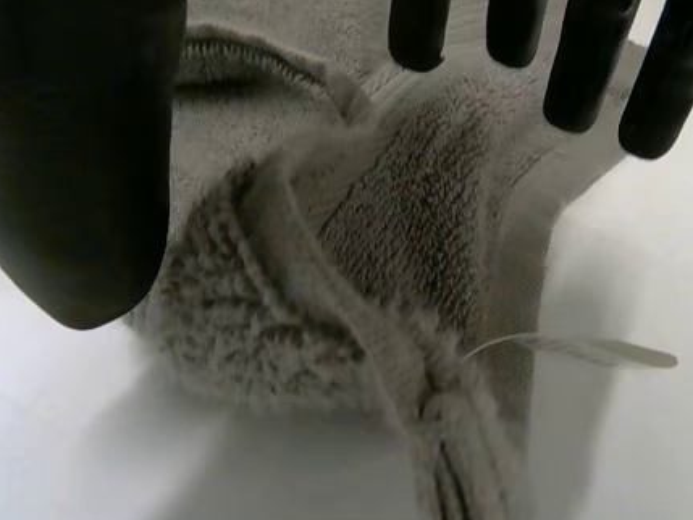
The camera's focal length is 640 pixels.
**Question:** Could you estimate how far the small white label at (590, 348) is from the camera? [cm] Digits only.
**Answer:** 29.7

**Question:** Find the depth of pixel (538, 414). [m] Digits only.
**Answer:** 0.275

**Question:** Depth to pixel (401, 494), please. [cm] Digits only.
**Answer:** 25.7

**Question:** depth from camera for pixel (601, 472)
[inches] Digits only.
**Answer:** 10.3

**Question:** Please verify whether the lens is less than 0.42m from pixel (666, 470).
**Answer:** yes

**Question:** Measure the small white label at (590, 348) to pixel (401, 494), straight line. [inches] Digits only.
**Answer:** 4.5

